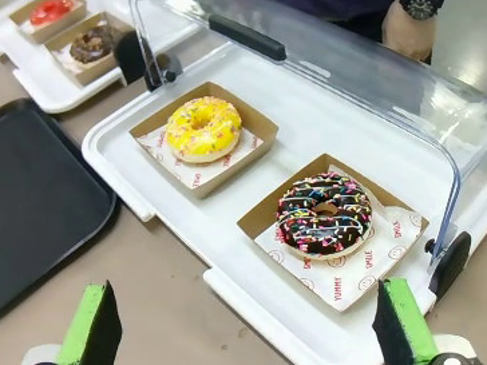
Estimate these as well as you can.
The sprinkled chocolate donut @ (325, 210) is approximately 9.0 cm in width.
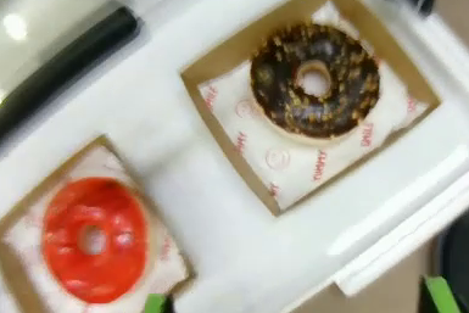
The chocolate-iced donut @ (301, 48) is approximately 8.8 cm in width.
